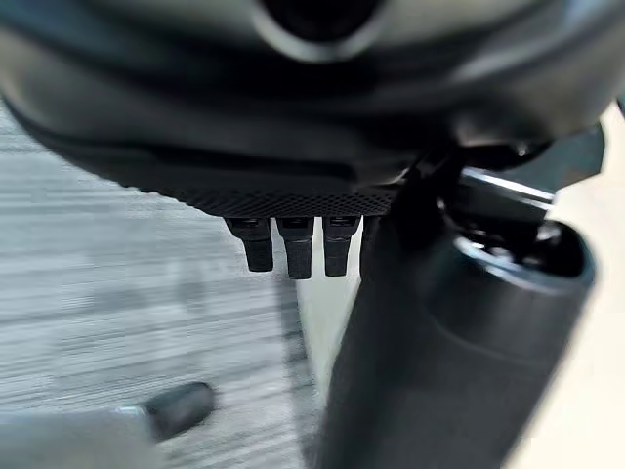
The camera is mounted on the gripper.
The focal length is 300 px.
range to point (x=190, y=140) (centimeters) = 4.8
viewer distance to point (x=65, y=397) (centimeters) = 50.3
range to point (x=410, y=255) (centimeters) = 5.6
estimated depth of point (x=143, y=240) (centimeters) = 59.6
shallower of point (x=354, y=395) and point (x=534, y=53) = point (x=534, y=53)
